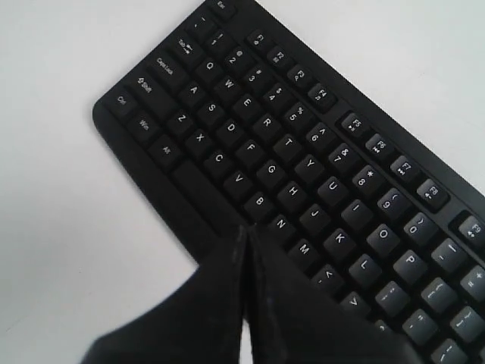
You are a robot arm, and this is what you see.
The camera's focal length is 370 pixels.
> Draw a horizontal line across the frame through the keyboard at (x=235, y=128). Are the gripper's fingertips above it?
No.
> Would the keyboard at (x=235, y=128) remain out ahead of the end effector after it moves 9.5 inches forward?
No.
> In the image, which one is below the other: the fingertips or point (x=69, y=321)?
Point (x=69, y=321).
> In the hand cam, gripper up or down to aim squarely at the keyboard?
Up.
